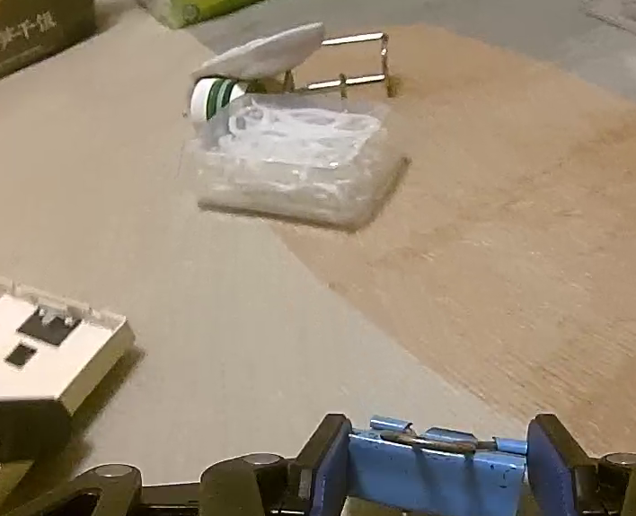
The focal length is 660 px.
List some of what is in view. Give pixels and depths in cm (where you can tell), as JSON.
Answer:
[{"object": "wire rack", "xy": [351, 65]}, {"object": "blue binder clip", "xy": [432, 477], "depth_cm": 12.1}, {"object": "white-and-green bottle", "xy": [213, 96], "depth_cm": 33.4}, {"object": "clear plastic case", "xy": [298, 169]}]

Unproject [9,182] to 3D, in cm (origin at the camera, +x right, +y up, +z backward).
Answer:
(-18.5, 4.4, -36.9)

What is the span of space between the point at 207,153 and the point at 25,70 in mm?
338

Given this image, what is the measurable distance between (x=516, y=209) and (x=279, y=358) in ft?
0.368

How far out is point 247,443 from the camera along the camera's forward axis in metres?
0.197

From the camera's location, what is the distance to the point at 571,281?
8.74 inches

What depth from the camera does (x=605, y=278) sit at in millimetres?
219

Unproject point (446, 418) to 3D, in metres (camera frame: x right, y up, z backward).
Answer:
(0.037, -0.047, -0.190)

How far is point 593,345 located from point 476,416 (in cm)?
4.6

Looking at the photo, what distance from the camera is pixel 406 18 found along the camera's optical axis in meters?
0.449

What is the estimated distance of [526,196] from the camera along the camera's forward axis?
0.265 meters

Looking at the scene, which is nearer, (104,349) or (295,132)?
(104,349)

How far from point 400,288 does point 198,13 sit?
1.218 ft

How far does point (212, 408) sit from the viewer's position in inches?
8.30

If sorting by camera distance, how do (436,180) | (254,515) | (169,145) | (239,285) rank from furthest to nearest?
1. (169,145)
2. (436,180)
3. (239,285)
4. (254,515)

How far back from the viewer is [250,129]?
0.302 meters

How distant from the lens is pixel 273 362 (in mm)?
221

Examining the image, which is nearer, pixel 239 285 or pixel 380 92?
pixel 239 285
